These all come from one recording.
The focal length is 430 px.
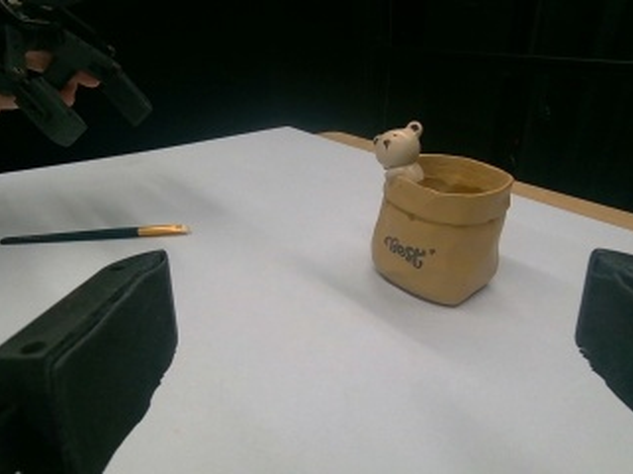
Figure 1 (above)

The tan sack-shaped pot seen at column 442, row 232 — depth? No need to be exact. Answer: 0.25m.
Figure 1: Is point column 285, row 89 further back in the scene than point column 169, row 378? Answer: Yes.
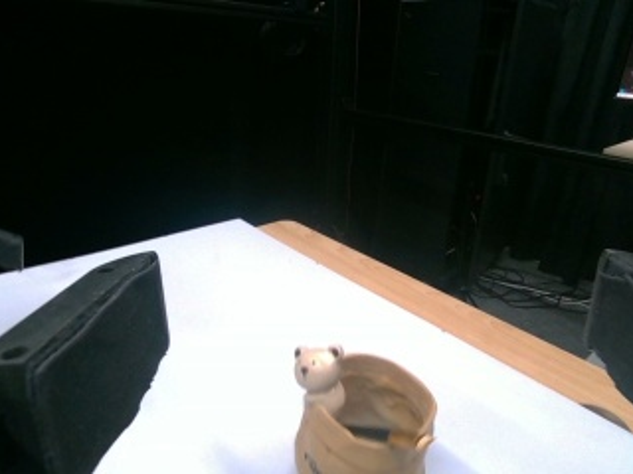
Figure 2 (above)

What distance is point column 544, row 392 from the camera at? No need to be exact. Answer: 0.37m.
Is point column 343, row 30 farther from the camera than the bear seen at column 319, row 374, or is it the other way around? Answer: Point column 343, row 30.
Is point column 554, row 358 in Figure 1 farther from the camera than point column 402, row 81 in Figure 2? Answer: No.
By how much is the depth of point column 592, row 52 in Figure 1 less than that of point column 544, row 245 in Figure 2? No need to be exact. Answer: 0.32m.
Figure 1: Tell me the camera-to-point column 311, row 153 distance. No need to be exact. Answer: 0.59m.
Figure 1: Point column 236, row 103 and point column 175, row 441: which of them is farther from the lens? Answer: Point column 236, row 103.
